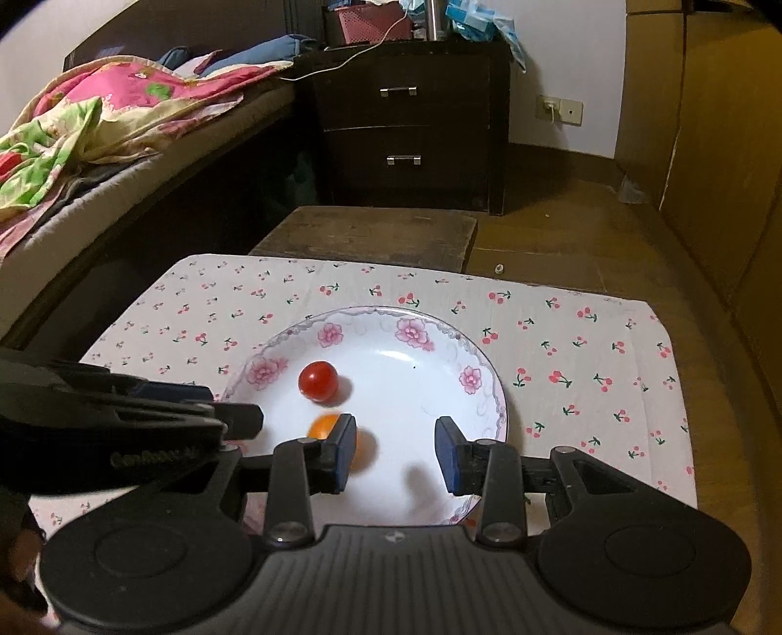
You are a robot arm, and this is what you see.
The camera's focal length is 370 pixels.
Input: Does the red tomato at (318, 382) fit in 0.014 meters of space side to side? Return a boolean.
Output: False
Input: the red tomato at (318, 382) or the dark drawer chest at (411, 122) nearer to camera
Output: The red tomato
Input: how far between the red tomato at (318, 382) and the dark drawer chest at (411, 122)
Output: 0.838 meters
